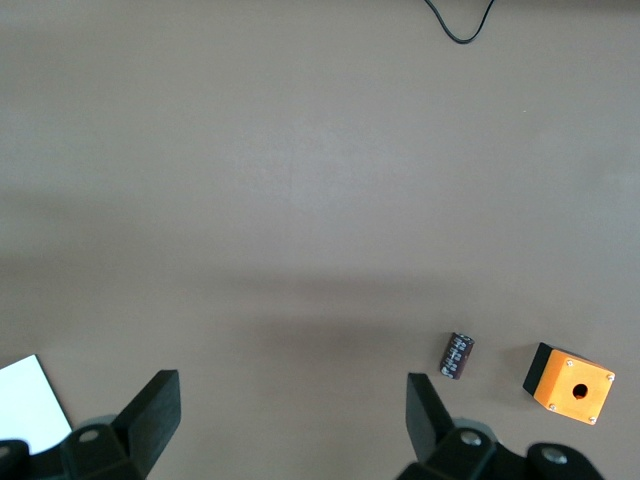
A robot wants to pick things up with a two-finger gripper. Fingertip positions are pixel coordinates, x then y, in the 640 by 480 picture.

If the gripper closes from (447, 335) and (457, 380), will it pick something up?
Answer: No

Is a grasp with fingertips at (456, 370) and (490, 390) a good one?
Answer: No

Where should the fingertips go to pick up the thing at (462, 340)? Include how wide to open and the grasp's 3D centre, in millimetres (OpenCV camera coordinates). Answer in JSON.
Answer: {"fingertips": [[437, 343], [471, 363]], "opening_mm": 60, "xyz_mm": [197, 167, 575]}

